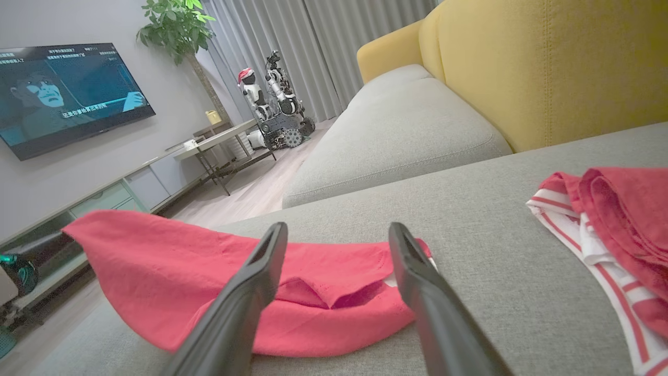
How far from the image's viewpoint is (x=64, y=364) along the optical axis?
0.314 m

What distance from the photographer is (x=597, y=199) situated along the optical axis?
0.585ft

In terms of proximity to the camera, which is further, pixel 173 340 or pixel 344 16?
pixel 344 16

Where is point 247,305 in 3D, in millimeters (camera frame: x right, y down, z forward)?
(-26, 28, 75)

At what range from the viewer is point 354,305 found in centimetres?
21.1

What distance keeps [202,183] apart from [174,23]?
176.8 cm

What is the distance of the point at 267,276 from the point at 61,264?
240.7cm

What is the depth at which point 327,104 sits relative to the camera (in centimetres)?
362.4

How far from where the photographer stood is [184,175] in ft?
8.041

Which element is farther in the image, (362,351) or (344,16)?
(344,16)

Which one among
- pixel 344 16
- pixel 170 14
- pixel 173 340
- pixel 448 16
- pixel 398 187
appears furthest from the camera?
pixel 344 16

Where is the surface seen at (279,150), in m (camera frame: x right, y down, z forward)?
(-0.668, -0.716, 3.095)

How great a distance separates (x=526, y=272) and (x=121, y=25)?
3.722m

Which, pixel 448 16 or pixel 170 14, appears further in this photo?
pixel 170 14

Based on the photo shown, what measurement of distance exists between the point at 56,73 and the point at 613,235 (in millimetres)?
3106

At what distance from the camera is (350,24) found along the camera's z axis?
3088 mm

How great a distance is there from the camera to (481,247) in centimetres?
22.5

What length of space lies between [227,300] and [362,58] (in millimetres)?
2905

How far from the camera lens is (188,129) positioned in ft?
9.879

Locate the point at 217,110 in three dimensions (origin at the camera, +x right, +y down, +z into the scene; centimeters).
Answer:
(-145.3, -123.1, 317.2)

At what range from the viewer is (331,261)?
0.851ft

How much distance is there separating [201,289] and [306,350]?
0.385 feet

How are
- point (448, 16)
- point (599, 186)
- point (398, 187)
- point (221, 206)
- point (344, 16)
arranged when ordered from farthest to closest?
point (344, 16)
point (221, 206)
point (448, 16)
point (398, 187)
point (599, 186)
